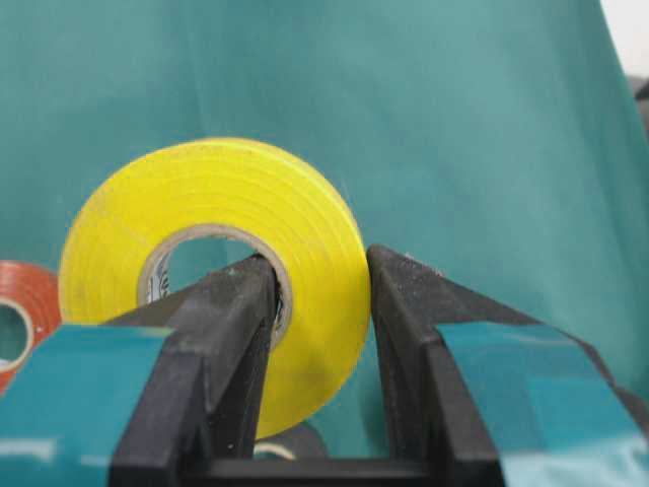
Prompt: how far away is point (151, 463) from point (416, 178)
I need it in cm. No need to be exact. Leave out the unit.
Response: 30

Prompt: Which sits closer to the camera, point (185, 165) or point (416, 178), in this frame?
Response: point (185, 165)

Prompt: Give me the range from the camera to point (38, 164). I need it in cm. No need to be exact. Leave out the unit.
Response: 35

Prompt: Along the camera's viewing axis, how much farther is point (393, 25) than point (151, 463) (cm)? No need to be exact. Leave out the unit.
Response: 29

